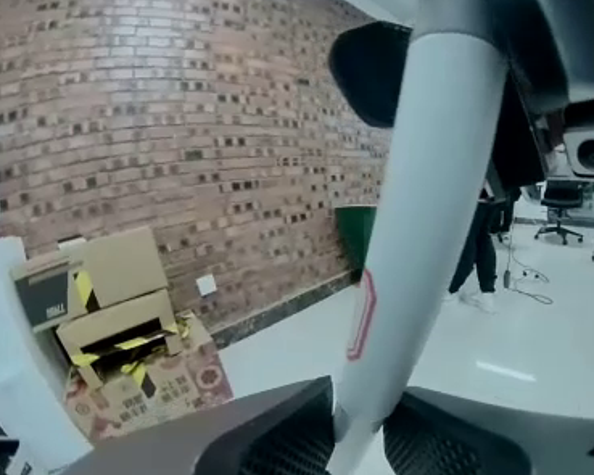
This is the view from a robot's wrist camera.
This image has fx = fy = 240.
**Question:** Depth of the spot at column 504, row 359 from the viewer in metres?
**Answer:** It's about 0.73 m away.

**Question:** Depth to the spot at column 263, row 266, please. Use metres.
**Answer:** 1.44 m, roughly.

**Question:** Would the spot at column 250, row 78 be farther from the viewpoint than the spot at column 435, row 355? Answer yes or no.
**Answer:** Yes.

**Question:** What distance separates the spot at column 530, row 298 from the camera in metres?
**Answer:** The depth is 1.08 m.

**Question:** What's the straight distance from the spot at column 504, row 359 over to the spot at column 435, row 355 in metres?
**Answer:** I get 0.32 m.

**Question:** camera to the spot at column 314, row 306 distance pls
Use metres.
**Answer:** 1.63 m or so.

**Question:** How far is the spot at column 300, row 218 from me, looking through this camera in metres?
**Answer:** 1.56 m, roughly.

